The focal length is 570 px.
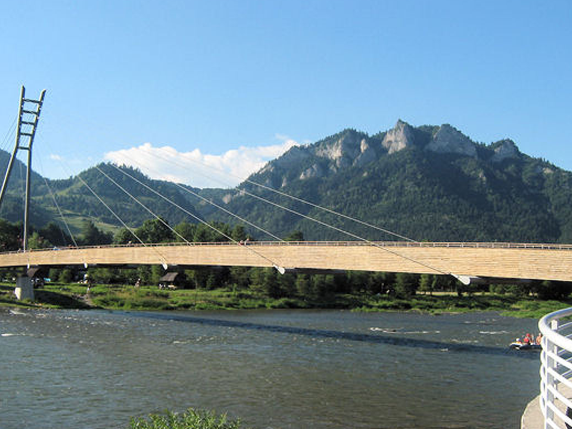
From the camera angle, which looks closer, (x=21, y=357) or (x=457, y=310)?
(x=21, y=357)

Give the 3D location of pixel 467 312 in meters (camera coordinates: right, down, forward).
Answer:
(24.04, 13.05, 76.11)

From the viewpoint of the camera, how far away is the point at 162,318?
53325 mm

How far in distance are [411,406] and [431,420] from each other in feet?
6.30

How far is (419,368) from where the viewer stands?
2717 cm

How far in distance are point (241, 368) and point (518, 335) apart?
27.5m

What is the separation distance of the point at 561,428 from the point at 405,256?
27790 millimetres

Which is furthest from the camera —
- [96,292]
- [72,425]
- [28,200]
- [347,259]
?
[96,292]

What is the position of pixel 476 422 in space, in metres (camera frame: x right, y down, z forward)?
(5.79, 6.33, 17.43)

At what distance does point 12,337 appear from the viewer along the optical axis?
112 ft

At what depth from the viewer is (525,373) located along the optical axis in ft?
87.9

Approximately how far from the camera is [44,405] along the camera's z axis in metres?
18.3

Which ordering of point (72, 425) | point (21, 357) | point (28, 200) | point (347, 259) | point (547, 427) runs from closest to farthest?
point (547, 427), point (72, 425), point (21, 357), point (347, 259), point (28, 200)

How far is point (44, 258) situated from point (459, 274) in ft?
154

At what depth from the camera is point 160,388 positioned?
21518 millimetres

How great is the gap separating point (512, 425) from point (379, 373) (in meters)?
8.90

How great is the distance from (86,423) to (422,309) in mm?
68654

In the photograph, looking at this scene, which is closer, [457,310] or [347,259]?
[347,259]

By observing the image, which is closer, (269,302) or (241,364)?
(241,364)

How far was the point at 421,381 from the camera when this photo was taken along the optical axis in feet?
78.3

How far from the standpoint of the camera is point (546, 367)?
6.35 metres

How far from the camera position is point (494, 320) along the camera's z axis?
61391 millimetres

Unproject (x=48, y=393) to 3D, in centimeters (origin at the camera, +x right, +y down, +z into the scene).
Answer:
(-848, 639, 2012)
